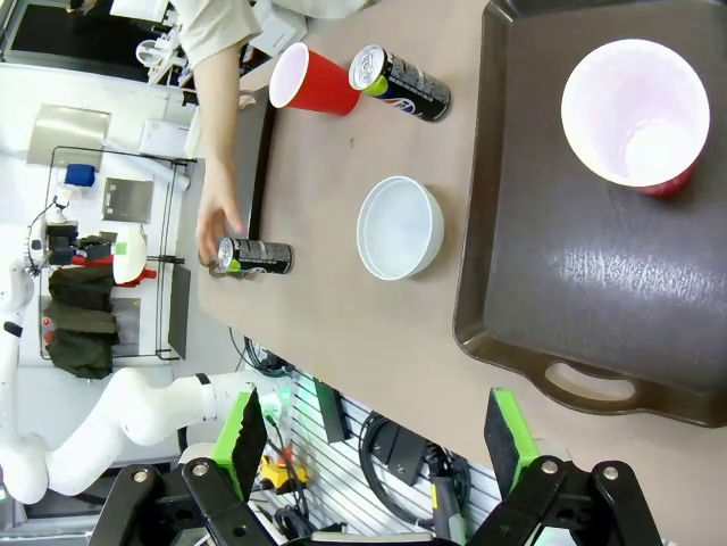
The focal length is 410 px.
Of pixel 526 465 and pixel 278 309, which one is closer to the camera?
pixel 526 465

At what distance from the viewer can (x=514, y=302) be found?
37.8cm

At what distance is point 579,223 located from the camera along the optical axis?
0.328 metres

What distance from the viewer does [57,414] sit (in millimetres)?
3568

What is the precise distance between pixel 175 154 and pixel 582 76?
14.587 feet

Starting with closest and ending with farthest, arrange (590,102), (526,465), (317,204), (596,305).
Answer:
(526,465), (590,102), (596,305), (317,204)

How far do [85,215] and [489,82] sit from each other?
14.032 feet

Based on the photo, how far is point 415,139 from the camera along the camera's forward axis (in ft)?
1.572

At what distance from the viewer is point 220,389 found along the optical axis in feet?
2.920

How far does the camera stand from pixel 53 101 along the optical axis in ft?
9.385

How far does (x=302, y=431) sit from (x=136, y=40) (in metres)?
4.123

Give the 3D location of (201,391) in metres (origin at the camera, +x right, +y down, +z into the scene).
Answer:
(-0.383, 0.250, 0.867)

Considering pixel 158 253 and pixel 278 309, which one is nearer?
pixel 278 309

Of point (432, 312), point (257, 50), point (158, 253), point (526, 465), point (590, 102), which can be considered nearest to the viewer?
point (526, 465)

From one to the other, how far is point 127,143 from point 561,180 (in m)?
4.312

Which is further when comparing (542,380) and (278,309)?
(278,309)

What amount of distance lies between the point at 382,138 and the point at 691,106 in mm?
391

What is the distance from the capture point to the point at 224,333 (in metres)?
3.254

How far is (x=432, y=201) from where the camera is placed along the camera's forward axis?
407 mm

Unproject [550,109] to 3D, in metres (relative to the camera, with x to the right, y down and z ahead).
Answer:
(0.173, -0.165, 0.345)

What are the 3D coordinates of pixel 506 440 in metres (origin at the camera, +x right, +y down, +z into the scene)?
(0.039, 0.045, 0.106)

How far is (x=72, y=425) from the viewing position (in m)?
3.700

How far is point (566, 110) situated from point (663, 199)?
0.127 m
